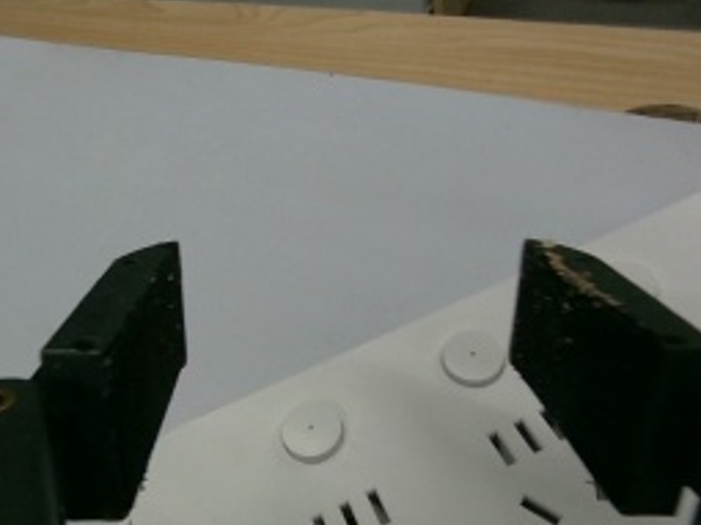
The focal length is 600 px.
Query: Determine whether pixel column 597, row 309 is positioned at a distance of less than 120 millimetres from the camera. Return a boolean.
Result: true
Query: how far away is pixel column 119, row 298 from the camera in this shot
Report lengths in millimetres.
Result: 80 millimetres
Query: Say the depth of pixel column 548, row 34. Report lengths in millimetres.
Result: 325 millimetres
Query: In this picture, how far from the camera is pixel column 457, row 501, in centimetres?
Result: 12.4 centimetres
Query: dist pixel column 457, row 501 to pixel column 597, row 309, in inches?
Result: 2.4 inches
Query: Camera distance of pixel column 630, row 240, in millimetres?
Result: 161 millimetres
